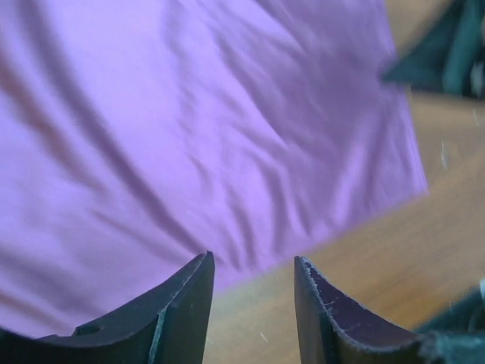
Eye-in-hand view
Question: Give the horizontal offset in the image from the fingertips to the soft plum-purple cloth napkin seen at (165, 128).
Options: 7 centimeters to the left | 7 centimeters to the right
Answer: 7 centimeters to the left

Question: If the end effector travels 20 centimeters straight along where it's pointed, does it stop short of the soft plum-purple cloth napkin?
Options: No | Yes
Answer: No

